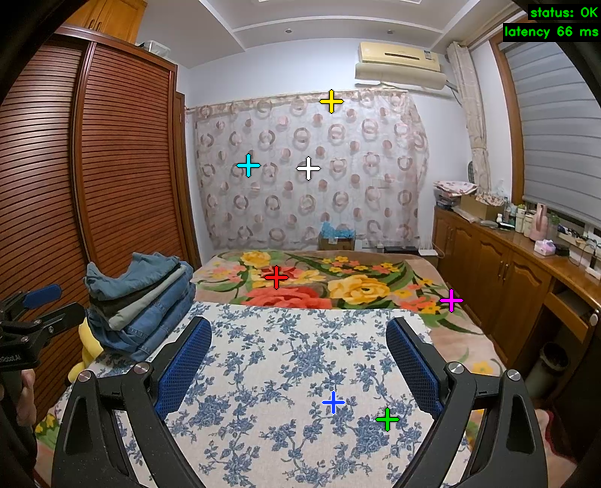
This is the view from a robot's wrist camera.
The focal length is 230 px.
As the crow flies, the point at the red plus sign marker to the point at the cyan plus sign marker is 1.35m.
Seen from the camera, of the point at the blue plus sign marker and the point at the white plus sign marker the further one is the point at the white plus sign marker.
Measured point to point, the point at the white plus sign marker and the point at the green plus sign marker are 2.06m apart.
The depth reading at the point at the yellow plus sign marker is 1.77m.
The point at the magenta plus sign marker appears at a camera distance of 0.88m.
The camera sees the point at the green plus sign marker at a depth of 0.22m.
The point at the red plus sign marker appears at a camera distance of 1.23m.
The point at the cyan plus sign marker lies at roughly 2.08m from the camera.
